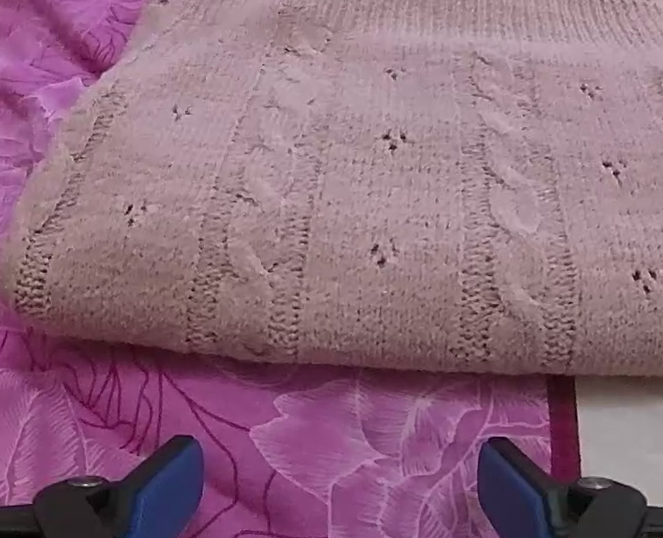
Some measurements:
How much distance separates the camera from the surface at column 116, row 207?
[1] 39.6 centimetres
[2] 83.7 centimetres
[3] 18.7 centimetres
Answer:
3
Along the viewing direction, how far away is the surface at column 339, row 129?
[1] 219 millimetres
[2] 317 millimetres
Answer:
1
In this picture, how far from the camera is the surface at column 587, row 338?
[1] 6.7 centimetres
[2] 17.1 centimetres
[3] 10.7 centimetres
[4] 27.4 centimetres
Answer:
2
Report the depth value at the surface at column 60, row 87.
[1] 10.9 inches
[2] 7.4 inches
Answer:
1
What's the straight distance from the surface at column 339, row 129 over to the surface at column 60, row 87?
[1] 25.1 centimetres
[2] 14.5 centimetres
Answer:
2
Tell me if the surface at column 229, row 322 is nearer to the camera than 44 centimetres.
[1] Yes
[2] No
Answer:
1
